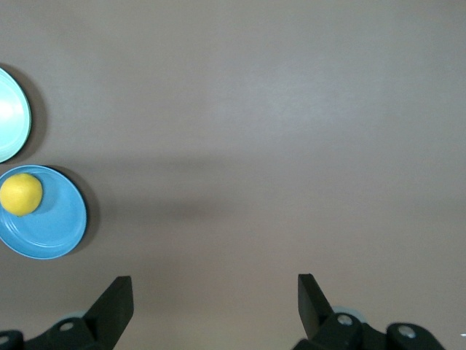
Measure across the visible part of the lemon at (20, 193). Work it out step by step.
Real size ~ 8.0 cm
Edges: (10, 212), (32, 175)
Size in pixels = sqrt((32 - 10)**2 + (212 - 175)**2) = 43 px
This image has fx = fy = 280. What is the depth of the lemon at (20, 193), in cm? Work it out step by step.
Distance from the camera = focal length * real size / size in pixels = 280 * 8.0 / 43 = 52.1 cm
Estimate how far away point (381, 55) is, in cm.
51.6
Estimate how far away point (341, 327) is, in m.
0.100
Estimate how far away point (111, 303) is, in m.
0.123
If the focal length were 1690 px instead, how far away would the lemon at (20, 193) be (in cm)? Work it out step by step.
Distance from the camera = focal length * real size / size in pixels = 1690 * 8.0 / 43 = 314.4 cm
